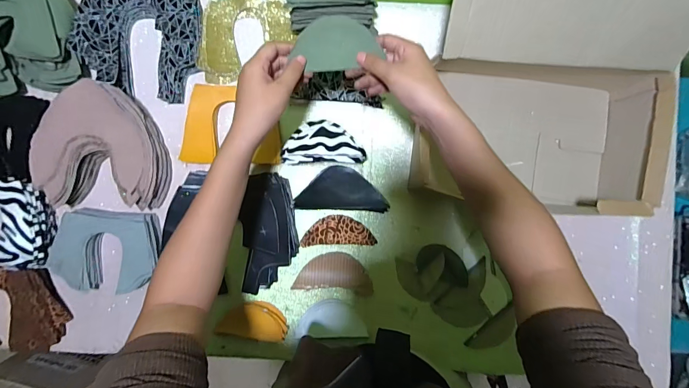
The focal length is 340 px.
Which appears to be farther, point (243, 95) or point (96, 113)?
point (96, 113)

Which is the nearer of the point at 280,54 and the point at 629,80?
the point at 280,54

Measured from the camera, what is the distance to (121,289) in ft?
1.703

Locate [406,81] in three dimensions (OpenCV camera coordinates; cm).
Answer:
(6.4, -11.6, 35.2)

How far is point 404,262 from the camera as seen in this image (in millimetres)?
559

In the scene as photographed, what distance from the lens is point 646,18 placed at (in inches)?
16.69

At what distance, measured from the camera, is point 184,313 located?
1.117 ft

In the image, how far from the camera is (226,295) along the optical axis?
55.8 centimetres

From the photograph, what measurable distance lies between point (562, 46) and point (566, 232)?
293 millimetres

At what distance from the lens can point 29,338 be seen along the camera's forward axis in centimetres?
53.5

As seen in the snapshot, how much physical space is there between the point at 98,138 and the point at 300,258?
35.8 cm

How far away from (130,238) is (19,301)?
0.205 m

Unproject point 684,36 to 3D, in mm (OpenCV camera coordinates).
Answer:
(426, -198, 428)

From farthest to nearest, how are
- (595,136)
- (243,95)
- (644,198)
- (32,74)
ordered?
1. (595,136)
2. (32,74)
3. (644,198)
4. (243,95)

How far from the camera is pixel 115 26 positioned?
0.544 m

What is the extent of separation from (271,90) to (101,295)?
0.489 m

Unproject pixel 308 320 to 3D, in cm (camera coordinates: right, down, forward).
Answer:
(-5.7, 20.0, 53.7)

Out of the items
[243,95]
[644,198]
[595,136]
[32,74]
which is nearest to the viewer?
[243,95]

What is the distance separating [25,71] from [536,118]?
2.646ft

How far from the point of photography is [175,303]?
33.9cm

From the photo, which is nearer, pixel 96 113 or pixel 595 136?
pixel 96 113

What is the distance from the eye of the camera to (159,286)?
34.2 cm

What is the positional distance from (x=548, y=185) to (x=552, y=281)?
11.99 inches
